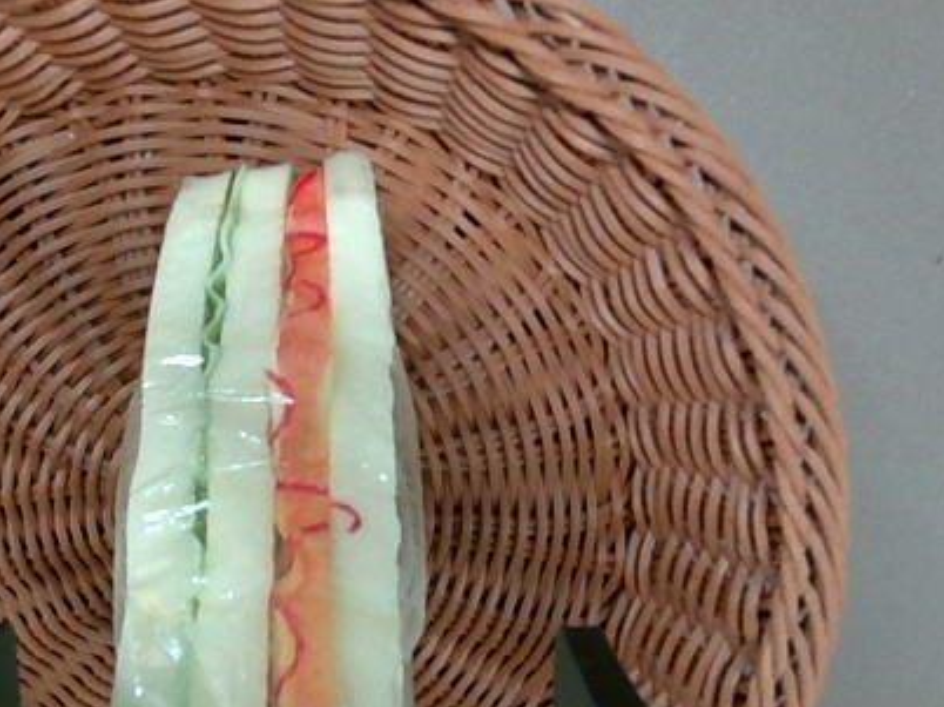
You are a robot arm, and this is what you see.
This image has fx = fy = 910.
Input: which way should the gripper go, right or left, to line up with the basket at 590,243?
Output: right
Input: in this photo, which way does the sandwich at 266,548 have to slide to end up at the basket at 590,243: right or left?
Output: right
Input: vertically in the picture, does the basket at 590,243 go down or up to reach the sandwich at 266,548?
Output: down
